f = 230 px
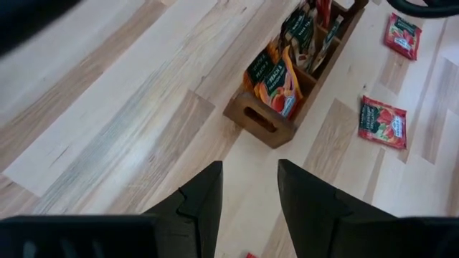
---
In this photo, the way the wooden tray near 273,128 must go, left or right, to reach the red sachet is right.
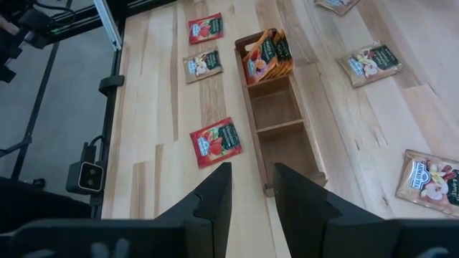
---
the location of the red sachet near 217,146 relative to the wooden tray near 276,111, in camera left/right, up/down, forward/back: 9.4 cm left, 5.6 cm down and 0.3 cm forward
